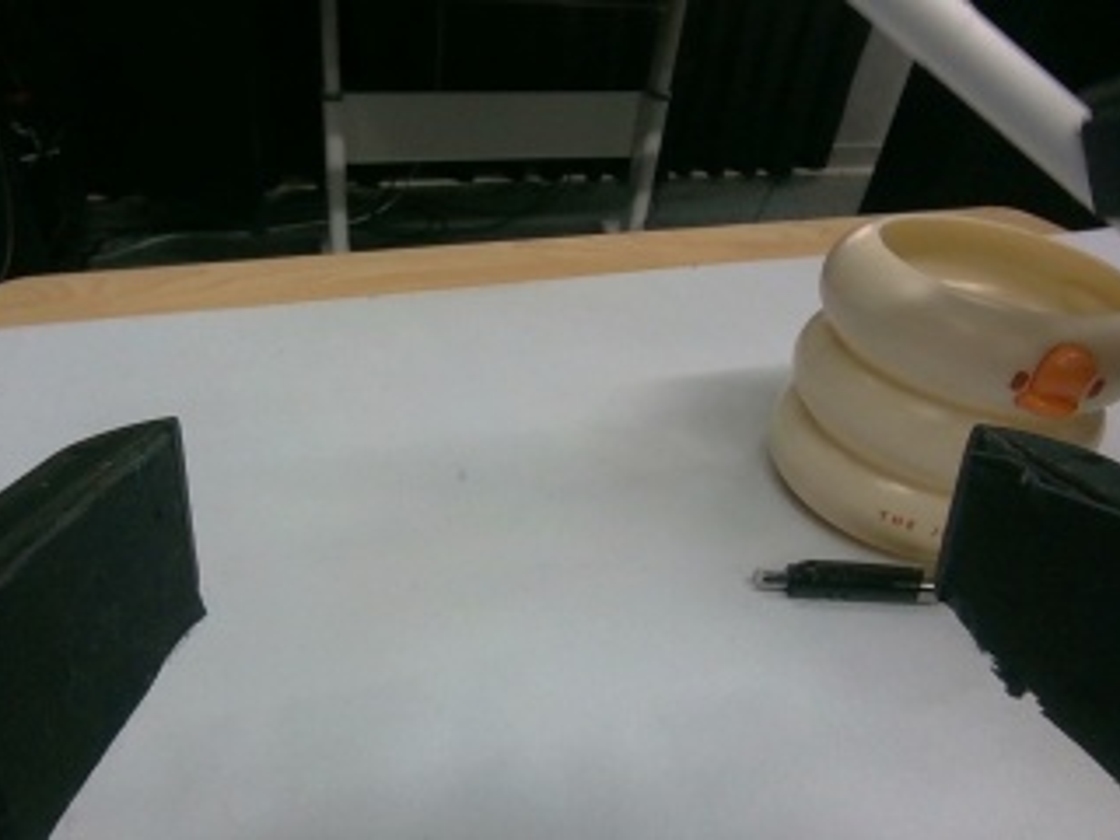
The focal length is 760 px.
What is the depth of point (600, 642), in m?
0.235
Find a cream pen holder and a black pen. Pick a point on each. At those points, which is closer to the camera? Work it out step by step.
Cream pen holder: pixel (981, 327), depth ≈ 22.1 cm
Black pen: pixel (817, 579), depth ≈ 25.3 cm
Comparison: 22.1 < 25.3
Answer: cream pen holder
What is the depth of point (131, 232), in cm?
184.3
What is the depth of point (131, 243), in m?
1.796
